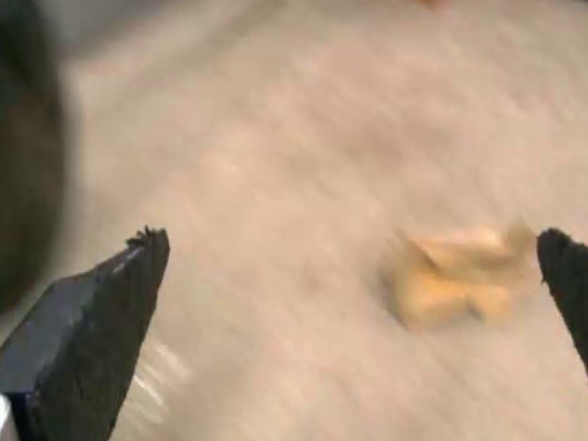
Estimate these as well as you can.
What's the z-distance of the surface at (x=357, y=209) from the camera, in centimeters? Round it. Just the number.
60
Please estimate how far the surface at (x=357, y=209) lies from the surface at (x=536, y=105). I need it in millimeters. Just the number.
429
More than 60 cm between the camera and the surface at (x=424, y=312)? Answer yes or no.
No
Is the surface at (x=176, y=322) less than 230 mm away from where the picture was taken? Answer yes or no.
No
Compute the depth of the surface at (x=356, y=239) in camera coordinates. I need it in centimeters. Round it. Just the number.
56
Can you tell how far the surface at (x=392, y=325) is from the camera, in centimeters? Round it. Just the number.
48
